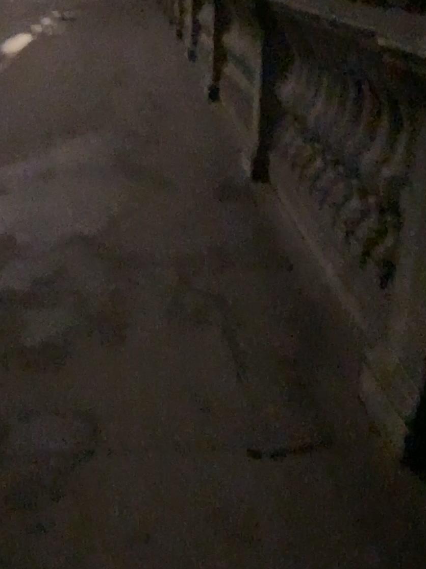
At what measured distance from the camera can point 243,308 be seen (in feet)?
10.7

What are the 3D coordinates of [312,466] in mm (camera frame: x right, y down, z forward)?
(275, 498, 2240)

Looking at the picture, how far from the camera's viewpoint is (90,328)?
3099mm

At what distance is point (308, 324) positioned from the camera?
3113mm

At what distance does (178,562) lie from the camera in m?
1.87

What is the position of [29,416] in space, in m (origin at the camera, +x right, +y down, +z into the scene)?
(-0.57, 0.41, 2.49)

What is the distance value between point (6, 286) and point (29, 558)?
181 cm

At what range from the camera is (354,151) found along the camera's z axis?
3.40 m

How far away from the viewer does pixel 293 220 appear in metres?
4.09

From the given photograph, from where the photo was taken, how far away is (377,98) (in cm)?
304

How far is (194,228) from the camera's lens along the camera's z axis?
422cm

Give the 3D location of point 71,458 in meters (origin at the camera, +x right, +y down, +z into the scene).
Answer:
(-0.40, 0.49, 2.27)

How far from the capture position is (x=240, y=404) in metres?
2.57
